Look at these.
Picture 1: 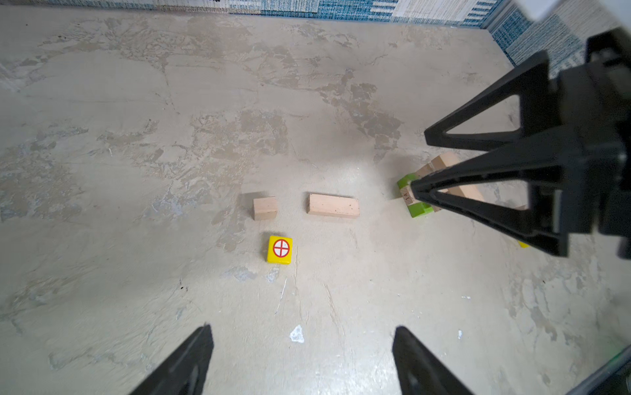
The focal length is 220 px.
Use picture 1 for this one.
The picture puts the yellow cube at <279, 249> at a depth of 27.2cm.
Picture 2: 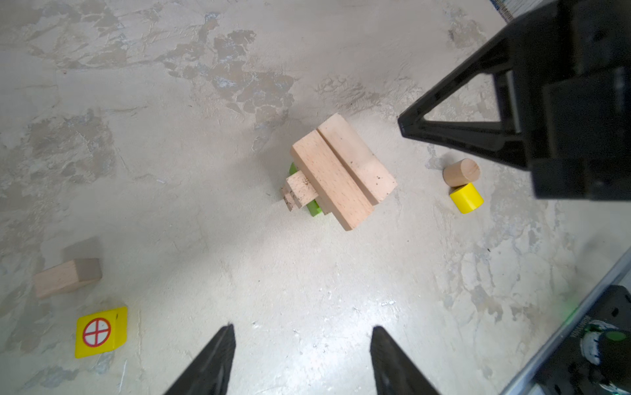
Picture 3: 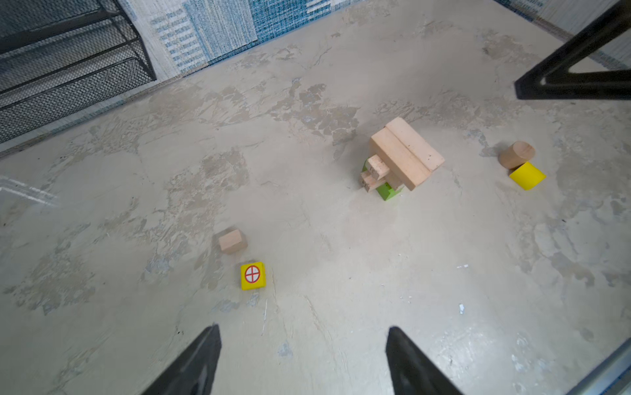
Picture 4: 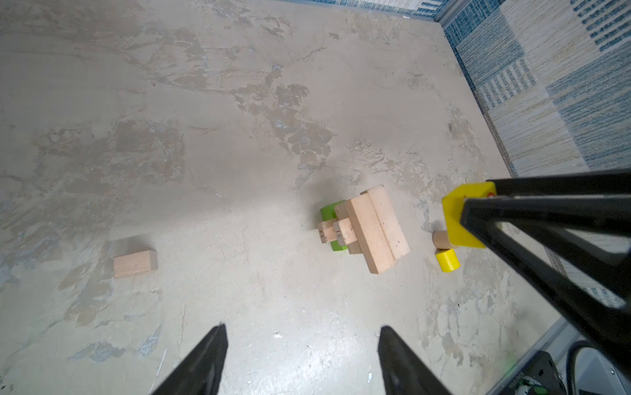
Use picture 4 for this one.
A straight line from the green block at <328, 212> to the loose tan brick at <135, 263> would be 22.5cm long.
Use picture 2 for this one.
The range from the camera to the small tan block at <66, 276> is 18.6cm.
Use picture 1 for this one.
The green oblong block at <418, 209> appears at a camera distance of 33.9cm.
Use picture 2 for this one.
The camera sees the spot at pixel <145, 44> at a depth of 28.1cm.
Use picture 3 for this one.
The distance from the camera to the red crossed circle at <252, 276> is 29.3cm.
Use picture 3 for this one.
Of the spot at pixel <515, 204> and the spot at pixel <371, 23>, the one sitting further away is the spot at pixel <371, 23>.
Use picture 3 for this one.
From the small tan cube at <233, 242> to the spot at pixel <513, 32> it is 68.7cm.
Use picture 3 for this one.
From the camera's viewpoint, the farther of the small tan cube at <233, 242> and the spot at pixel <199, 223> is the spot at pixel <199, 223>.
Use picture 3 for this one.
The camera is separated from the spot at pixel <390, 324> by 27.6cm.
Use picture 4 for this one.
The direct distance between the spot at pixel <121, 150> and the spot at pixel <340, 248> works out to 29.6cm.
